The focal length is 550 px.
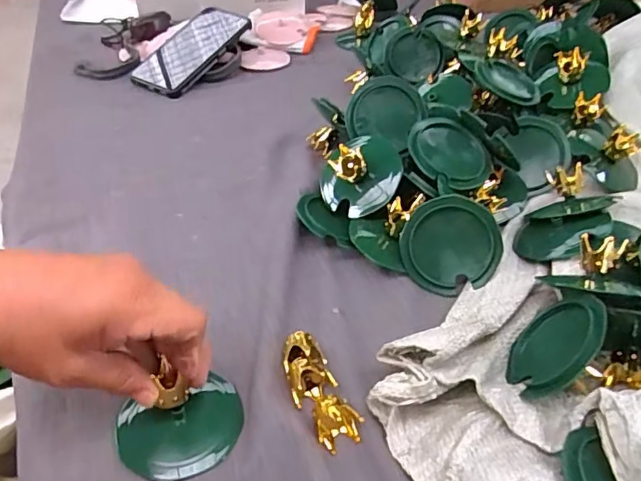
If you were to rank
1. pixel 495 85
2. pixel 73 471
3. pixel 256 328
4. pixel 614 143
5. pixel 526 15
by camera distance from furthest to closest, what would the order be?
pixel 526 15 > pixel 495 85 > pixel 614 143 > pixel 256 328 > pixel 73 471

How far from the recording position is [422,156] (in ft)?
1.51

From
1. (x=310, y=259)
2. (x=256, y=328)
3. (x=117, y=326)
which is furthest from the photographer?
(x=310, y=259)

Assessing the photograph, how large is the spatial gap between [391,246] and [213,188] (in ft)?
0.59

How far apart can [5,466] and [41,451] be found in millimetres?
238

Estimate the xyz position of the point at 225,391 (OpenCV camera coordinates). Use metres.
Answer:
(-0.069, 0.109, 0.393)

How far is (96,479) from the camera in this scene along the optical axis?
0.31 m

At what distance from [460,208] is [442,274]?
0.172 ft

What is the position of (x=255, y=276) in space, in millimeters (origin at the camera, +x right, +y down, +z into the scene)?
(-51, 28, 424)

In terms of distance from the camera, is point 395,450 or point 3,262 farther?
point 395,450

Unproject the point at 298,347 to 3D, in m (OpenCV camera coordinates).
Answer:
(-0.014, 0.069, 0.352)

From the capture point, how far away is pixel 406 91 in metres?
0.50

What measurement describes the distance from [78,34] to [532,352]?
2.532 ft

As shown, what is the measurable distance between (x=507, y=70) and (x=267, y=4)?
1.352 ft

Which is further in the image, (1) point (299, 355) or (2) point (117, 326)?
(1) point (299, 355)

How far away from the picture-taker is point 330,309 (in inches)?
15.77

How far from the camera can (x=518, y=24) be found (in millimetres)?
708

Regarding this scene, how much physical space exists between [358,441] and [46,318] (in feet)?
0.61

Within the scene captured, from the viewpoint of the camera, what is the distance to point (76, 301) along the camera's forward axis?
0.864ft

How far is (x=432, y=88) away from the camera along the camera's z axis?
2.003 feet

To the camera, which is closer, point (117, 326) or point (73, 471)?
point (117, 326)

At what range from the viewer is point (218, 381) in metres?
0.40

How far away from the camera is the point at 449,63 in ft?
2.21
